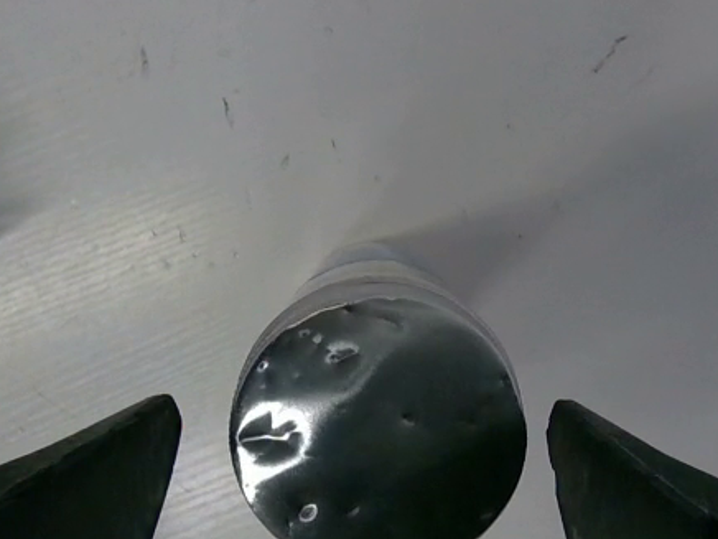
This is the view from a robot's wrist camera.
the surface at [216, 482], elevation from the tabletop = 0.000 m
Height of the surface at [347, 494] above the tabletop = 0.153 m
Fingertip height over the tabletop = 0.122 m
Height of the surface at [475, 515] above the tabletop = 0.153 m
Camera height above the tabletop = 0.265 m
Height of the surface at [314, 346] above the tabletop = 0.152 m
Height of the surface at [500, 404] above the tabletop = 0.153 m
